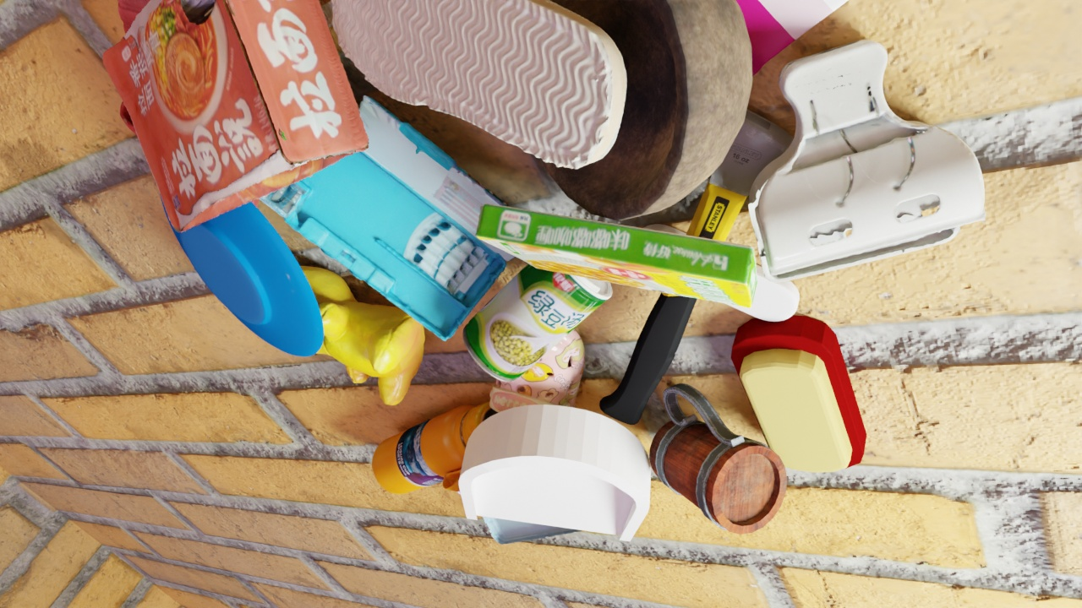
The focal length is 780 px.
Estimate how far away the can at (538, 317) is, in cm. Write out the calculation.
Opposite edges: (495, 379), (606, 281)
Actual size across the line of sight: about 12.4 cm
Apparent size = sqrt((606 - 495)^2 + (379 - 281)^2) = 148 px
Distance from the camera = focal length * actual size / apparent size = 780 * 12.4 / 148 = 65.4 cm
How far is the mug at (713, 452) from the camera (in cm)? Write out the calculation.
Opposite edges: (663, 395), (785, 494)
Actual size across the line of sight: about 14.3 cm
Apparent size = sqrt((785 - 663)^2 + (494 - 395)^2) = 157 px
Distance from the camera = focal length * actual size / apparent size = 780 * 14.3 / 157 = 71.0 cm
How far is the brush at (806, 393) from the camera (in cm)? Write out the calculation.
Opposite edges: (776, 322), (822, 471)
Actual size across the line of sight: about 13.3 cm
Apparent size = sqrt((822 - 776)^2 + (471 - 322)^2) = 156 px
Distance from the camera = focal length * actual size / apparent size = 780 * 13.3 / 156 = 66.5 cm
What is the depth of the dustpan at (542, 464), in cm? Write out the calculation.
Opposite edges: (463, 455), (650, 481)
Actual size across the line of sight: about 19.2 cm
Apparent size = sqrt((650 - 463)^2 + (481 - 455)^2) = 189 px
Distance from the camera = focal length * actual size / apparent size = 780 * 19.2 / 189 = 79.2 cm
